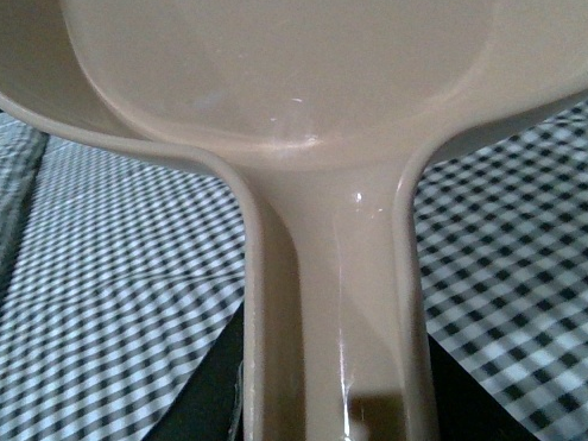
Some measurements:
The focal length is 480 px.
Is the spot at pixel column 115, row 222 more in the foreground than the spot at pixel column 254, row 118? Answer yes or no.
no
Is the spot at pixel column 214, row 163 more in the foreground than the spot at pixel column 78, row 244? Answer yes or no.
yes
How much distance separates the camera from the spot at pixel column 396, row 317? (in millimetres) Number only.
76
